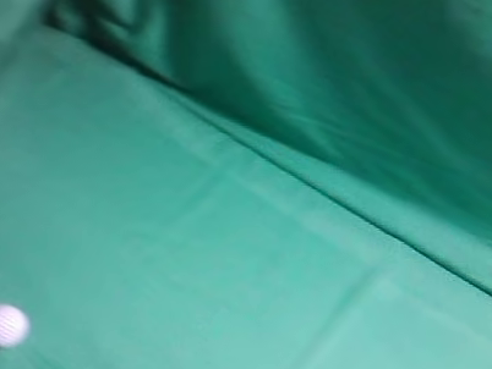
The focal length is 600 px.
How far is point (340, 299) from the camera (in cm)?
64.7
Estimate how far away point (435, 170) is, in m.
0.64
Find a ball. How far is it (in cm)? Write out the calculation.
Position in the image: (5, 326)
Edge pixels: (5, 304), (5, 347)
Span in the image = 347 − 304 = 43 px
Physical span ≈ 4.1 cm
Depth = focal length × physical span ÷ span in the image = 600 × 4.1 ÷ 43 = 57.2 cm
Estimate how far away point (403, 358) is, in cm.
61.0
